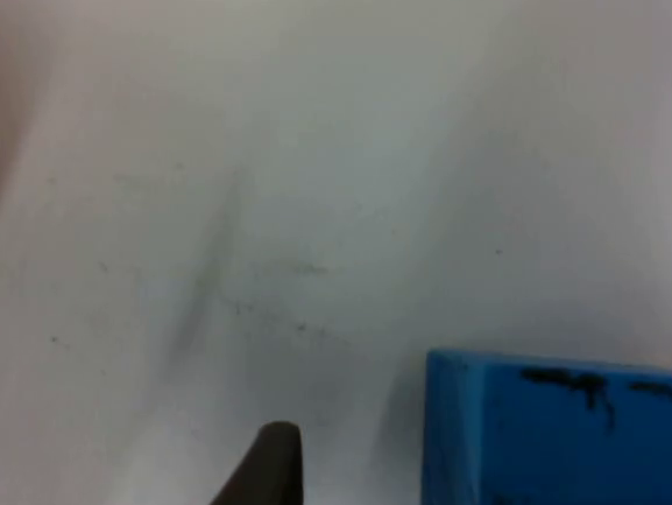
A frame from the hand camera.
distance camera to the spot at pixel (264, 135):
16.6 centimeters
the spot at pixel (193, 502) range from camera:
15.3 centimeters
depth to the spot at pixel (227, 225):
16.2 centimeters
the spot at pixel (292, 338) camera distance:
15.9 centimeters
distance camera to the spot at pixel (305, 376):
15.8 centimeters
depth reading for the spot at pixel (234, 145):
16.5 centimeters
